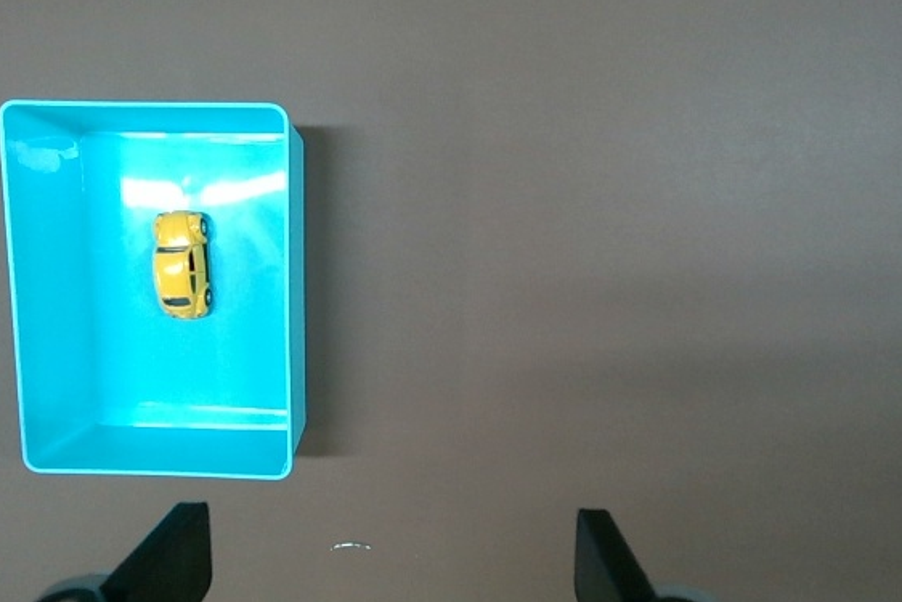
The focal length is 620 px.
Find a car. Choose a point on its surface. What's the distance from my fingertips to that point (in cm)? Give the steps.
Where the fingertips would meet: at (394, 544), depth ≈ 16.4 cm
Car: at (183, 264), depth ≈ 58.6 cm
Forward = object depth - fingertip depth = 58.6 - 16.4 = 42.2 cm
Right of the fingertips ≈ -22.6 cm
Down from the fingertips ≈ -10.4 cm
Total distance = sqrt(forward^2 + right^2 + down^2) = sqrt(42.2^2 + (-22.6)^2 + (-10.4)^2) = 49.0 cm
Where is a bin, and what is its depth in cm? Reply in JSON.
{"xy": [296, 286], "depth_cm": 57.0}
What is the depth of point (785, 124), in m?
0.598
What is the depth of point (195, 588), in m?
0.143
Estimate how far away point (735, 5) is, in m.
0.584
